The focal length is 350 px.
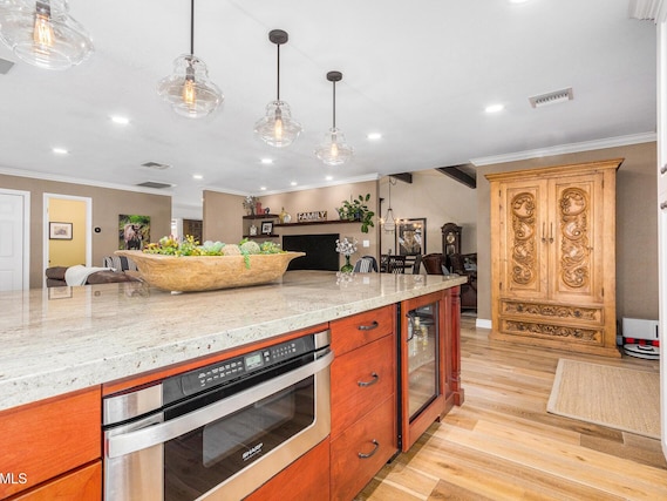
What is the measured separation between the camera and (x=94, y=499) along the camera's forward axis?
647mm

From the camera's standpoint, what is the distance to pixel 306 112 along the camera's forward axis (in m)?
3.30

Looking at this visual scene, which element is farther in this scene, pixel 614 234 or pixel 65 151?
pixel 65 151

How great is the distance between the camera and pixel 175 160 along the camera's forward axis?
197 inches

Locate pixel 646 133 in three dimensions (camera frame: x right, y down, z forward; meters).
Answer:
(3.38, -1.27, 3.98)

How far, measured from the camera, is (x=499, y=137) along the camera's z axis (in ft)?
13.4

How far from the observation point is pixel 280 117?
2310 millimetres

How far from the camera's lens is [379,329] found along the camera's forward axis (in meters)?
1.56

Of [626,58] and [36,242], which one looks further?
[36,242]

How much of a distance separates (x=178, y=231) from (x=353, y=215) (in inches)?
368

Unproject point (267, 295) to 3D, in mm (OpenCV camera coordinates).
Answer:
(-286, 193, 1515)

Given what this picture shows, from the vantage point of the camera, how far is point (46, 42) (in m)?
1.34

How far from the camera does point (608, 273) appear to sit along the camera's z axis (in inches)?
150

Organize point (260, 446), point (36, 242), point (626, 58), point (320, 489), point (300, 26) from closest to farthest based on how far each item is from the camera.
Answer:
point (260, 446), point (320, 489), point (300, 26), point (626, 58), point (36, 242)

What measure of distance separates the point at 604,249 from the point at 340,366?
12.5 ft

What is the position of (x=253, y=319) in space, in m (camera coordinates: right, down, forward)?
(-0.23, 0.20, 0.99)

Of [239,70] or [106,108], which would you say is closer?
[239,70]

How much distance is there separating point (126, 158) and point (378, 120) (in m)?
3.65

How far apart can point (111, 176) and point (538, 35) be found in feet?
21.1

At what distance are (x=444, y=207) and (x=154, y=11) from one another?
772cm

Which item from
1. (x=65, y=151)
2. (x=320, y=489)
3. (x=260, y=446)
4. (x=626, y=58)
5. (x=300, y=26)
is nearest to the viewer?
(x=260, y=446)

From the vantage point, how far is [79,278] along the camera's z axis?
3836mm

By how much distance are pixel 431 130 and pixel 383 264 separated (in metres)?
4.49
